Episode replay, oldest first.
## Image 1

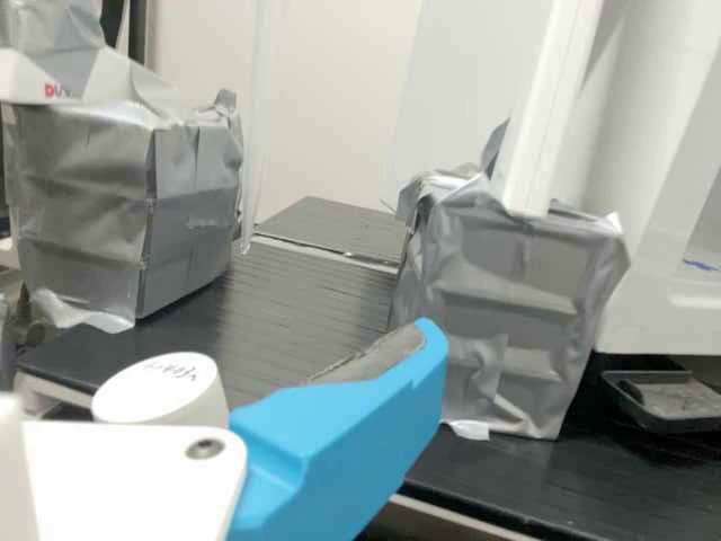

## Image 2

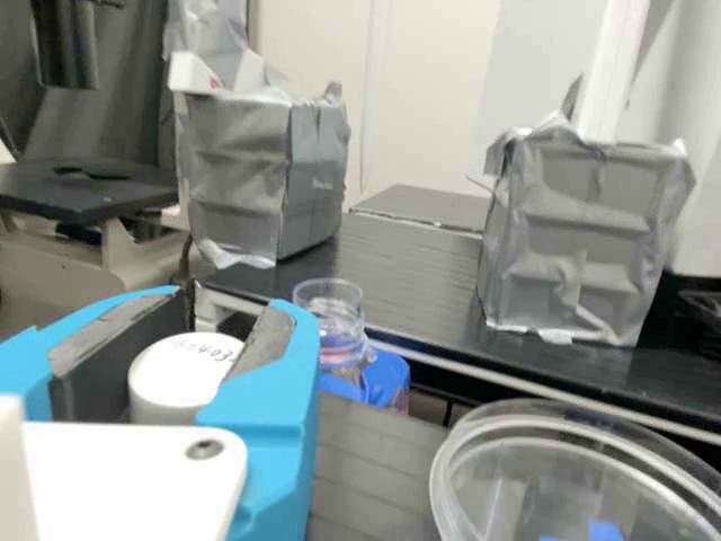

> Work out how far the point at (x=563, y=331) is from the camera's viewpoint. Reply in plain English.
I'd estimate 29.3 cm.
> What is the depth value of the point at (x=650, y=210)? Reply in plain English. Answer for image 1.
It's roughly 24.2 cm from the lens.
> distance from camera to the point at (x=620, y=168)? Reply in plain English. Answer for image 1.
Roughly 26.0 cm.
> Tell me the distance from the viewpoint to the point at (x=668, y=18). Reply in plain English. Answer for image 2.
About 31.1 cm.
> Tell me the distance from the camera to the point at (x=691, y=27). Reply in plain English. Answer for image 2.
Its depth is about 29.3 cm.
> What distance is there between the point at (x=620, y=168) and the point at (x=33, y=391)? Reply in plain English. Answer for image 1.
~31.2 cm
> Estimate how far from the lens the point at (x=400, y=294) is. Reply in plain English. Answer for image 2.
Close to 33.5 cm.
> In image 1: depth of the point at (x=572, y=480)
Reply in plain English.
I'd estimate 22.7 cm.
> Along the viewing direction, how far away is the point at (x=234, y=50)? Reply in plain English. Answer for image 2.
35.8 cm.
